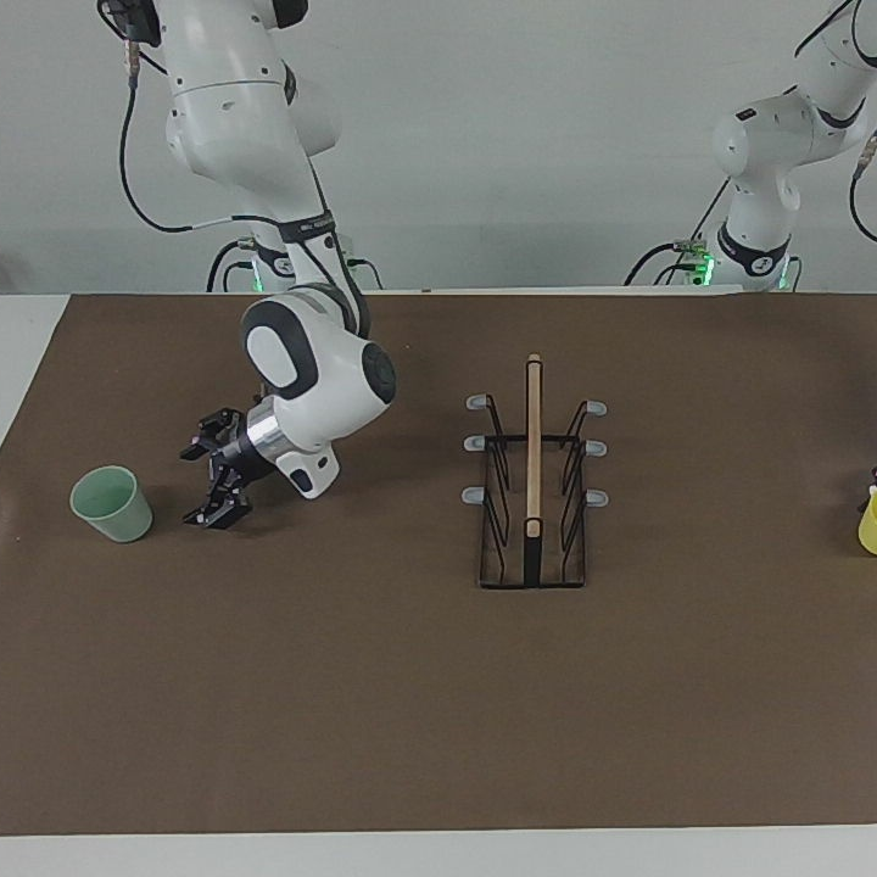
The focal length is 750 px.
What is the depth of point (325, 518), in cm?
99.7
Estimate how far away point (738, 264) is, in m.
1.331
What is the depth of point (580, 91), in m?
1.621
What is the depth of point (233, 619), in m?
0.909
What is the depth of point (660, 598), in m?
0.939
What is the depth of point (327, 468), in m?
0.922
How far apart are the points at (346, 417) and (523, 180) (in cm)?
114.7
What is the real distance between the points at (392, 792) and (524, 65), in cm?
139.4
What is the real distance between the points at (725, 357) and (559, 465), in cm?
33.8
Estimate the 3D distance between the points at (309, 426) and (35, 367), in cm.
58.0
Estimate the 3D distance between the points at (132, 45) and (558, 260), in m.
1.336
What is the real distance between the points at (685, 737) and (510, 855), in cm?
22.7
